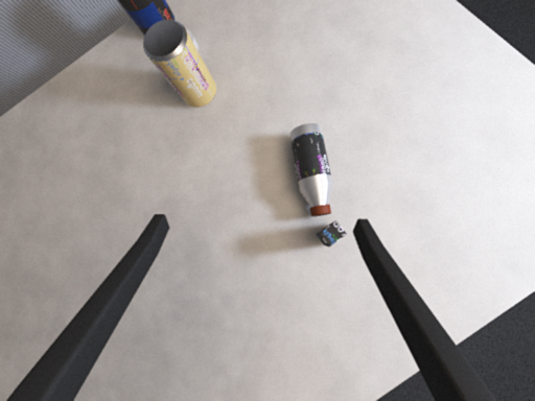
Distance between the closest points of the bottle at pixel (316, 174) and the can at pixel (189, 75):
16.6 cm
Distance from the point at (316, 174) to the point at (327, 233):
8.7 cm
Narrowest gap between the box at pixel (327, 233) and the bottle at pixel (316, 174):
1.4 cm
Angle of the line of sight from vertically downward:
12 deg
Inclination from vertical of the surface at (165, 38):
90 deg
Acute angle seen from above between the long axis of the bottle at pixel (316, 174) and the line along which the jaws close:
80 deg
